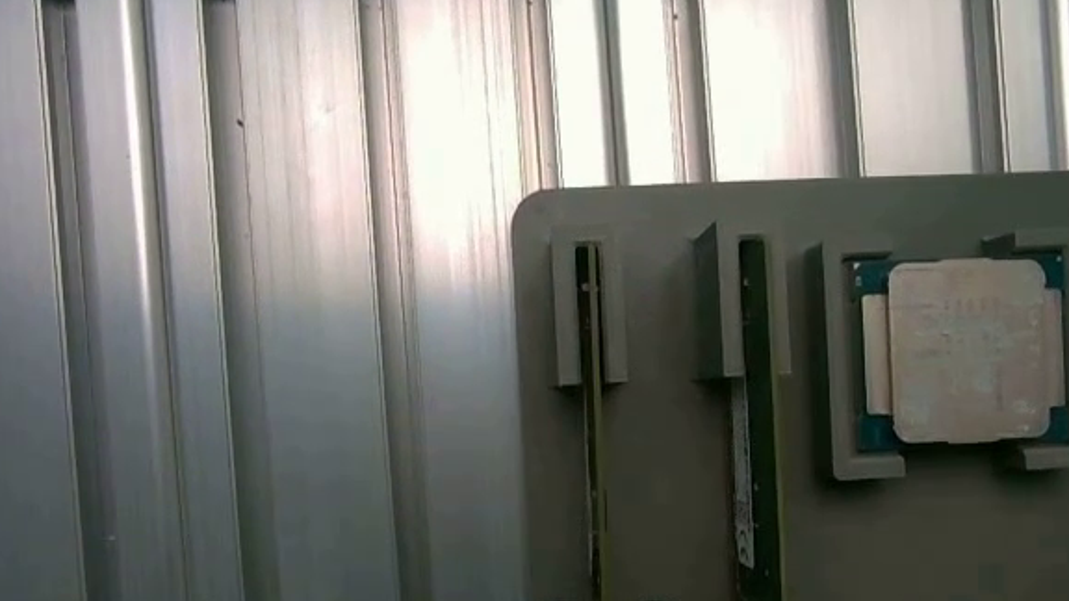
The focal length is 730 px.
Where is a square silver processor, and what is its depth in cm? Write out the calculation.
Position in the image: (965, 349)
Endpoints: (968, 260), (974, 442)
Span in pixels = √((974 - 968)² + (442 - 260)²) = 182 px
Physical span ≈ 4.3 cm
Distance from the camera = focal length × physical span / span in pixels = 730 × 4.3 / 182 = 17.2 cm
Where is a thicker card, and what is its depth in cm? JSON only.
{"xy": [761, 498], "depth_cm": 16.3}
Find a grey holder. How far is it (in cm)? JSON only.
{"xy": [936, 572], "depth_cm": 18.4}
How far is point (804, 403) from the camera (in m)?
0.18
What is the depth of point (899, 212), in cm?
18.5
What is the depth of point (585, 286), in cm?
16.2
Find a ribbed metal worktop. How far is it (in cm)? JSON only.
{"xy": [301, 349], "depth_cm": 18.7}
